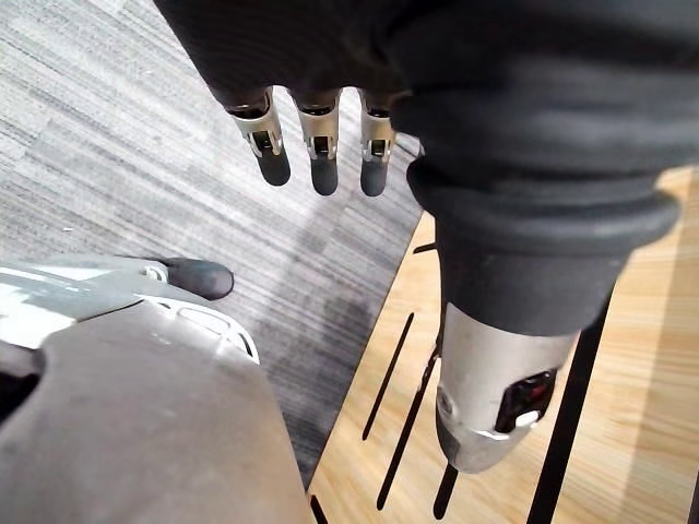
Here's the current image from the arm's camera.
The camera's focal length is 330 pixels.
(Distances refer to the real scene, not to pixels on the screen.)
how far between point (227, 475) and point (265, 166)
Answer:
Approximately 5.1 inches.
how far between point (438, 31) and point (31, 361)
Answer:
Approximately 6.1 inches.
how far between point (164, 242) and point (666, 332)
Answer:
Approximately 26.9 inches.
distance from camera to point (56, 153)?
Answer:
21.5 inches, roughly.
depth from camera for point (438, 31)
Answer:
The depth is 1.9 inches.
